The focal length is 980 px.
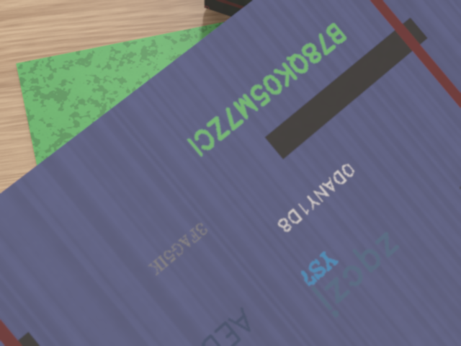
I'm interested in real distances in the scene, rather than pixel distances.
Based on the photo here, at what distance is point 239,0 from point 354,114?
234 millimetres

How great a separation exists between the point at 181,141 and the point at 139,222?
1.6 centimetres

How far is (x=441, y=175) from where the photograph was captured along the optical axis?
184 mm

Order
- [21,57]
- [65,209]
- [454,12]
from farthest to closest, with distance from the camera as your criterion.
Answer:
[21,57] → [454,12] → [65,209]

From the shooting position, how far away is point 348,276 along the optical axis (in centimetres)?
17.7

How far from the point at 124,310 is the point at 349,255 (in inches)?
1.65

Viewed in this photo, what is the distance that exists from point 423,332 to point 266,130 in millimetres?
46

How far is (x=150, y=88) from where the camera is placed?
176 millimetres

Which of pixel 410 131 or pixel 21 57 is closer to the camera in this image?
pixel 410 131

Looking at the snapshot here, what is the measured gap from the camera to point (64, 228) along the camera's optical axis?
0.168 metres

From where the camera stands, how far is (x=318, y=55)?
184 millimetres

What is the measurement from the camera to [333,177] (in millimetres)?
180

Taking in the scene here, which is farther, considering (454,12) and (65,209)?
(454,12)

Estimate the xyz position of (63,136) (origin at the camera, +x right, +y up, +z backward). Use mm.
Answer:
(-65, 14, -385)

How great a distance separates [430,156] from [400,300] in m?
0.028

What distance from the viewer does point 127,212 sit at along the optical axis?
17.0 centimetres

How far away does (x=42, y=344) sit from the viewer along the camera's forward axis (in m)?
0.163

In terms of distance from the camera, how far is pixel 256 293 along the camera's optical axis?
6.79 inches

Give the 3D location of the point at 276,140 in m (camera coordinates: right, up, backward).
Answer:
(0.008, 0.006, -0.179)

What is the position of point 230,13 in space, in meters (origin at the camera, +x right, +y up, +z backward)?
(0.000, 0.068, -0.417)

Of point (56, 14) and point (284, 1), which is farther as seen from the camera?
point (56, 14)

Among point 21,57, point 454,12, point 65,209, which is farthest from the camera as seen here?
point 21,57

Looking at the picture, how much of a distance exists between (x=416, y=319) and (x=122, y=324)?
0.053m
